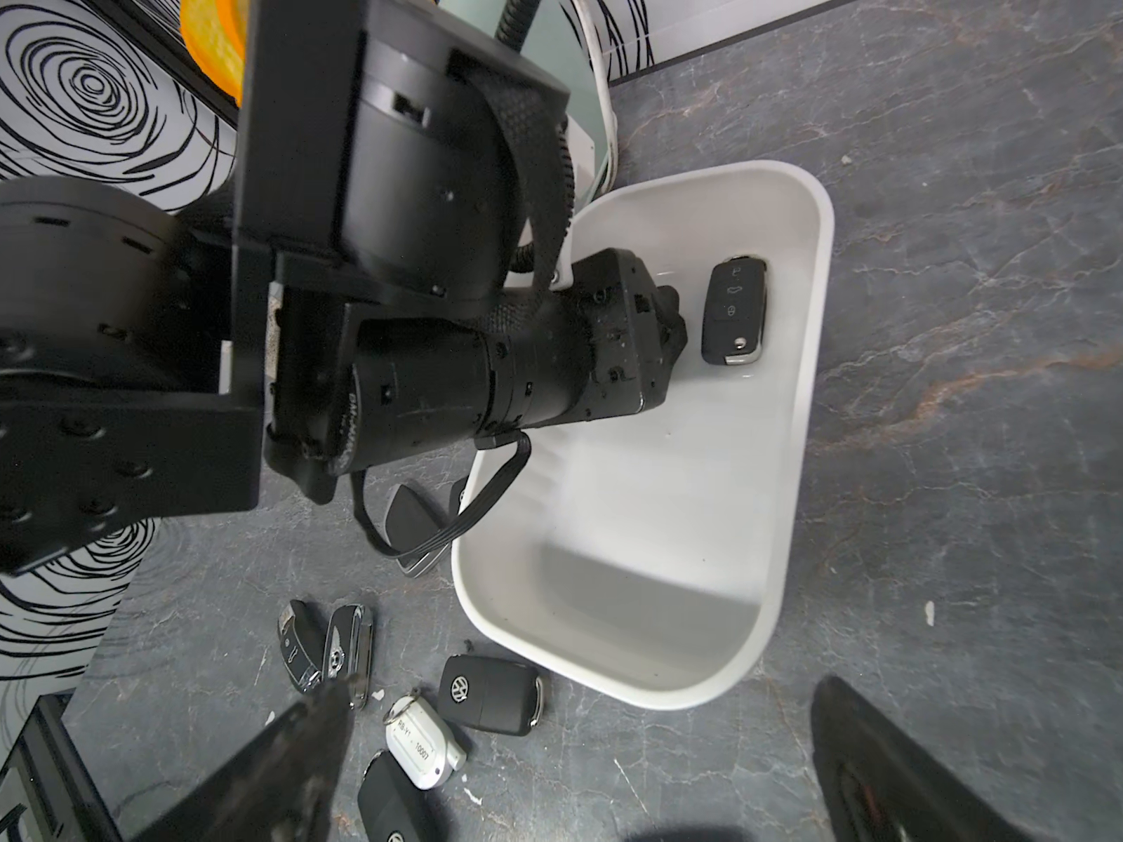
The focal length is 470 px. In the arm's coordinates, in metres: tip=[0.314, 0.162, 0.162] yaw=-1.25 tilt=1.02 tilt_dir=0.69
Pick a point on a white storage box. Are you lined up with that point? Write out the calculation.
White storage box: at (621, 568)
Where the gripper would land if lowered vertically: (715, 680)
Gap right in the picture: about -0.065 m
Gap up in the picture: about 0.050 m
Picture right, in the arm's axes = (cos(yaw), sin(yaw)) = (cos(-1.25), sin(-1.25)) = (0.315, -0.949)
Picture up, in the arm's axes = (-sin(yaw), cos(yaw)) = (0.949, 0.315)
Move = gap right * picture right + gap up * picture up = -0.065 * (0.315, -0.949) + 0.050 * (0.949, 0.315) = (0.027, 0.077) m
New position = tip + move = (0.314, 0.162) + (0.027, 0.077) = (0.341, 0.239) m
Length of the move = sqrt(0.027^2 + 0.077^2) = 0.082 m
Lined up (within 0.02 m)? 0.082 >= 0.02, so no
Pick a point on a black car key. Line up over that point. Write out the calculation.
Black car key: at (733, 308)
Where the gripper would land if lowered vertically: (715, 680)
Gap right in the picture: about 0.017 m
Gap up in the picture: about 0.178 m
Picture right, in the arm's axes = (cos(yaw), sin(yaw)) = (cos(-1.25), sin(-1.25)) = (0.315, -0.949)
Picture up, in the arm's axes = (-sin(yaw), cos(yaw)) = (0.949, 0.315)
Move = gap right * picture right + gap up * picture up = 0.017 * (0.315, -0.949) + 0.178 * (0.949, 0.315) = (0.174, 0.040) m
New position = tip + move = (0.314, 0.162) + (0.174, 0.040) = (0.488, 0.202) m
Length of the move = sqrt(0.174^2 + 0.040^2) = 0.179 m
Lined up to begin with (within 0.02 m)? 0.179 >= 0.02, so no
